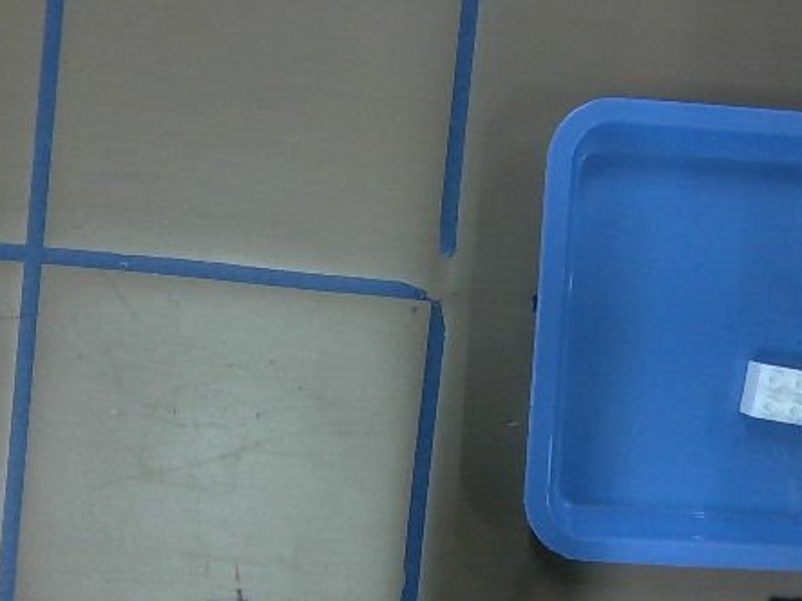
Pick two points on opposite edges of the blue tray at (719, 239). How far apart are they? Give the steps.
Physical size ≈ 26.6 cm
Edge pixels: (762, 568), (793, 112)
Apparent size = √((793 − 762)² + (568 − 112)²) = 457 px
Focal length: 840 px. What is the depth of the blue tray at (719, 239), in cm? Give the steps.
Depth = focal length × physical size / apparent size = 840 × 26.6 / 457 = 48.9 cm
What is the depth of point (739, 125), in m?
0.478
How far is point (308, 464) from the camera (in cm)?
50.7
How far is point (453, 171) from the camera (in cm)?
50.2
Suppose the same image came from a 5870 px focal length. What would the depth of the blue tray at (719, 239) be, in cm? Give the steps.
Depth = focal length × physical size / apparent size = 5870 × 26.6 / 457 = 341.7 cm
